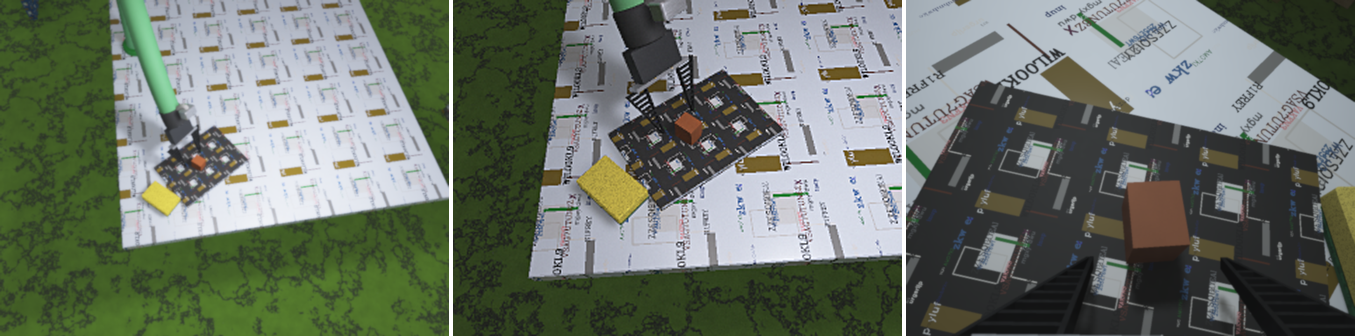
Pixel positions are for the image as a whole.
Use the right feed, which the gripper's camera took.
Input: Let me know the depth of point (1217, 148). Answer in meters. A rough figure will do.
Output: 0.23 m.
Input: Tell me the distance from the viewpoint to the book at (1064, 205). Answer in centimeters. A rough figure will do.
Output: 20 cm.
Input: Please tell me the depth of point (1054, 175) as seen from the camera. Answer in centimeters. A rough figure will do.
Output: 21 cm.
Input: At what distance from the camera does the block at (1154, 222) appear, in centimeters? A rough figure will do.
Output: 16 cm.
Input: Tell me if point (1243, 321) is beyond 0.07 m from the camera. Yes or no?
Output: Yes.
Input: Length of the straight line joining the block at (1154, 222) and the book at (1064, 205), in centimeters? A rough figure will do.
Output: 6 cm.
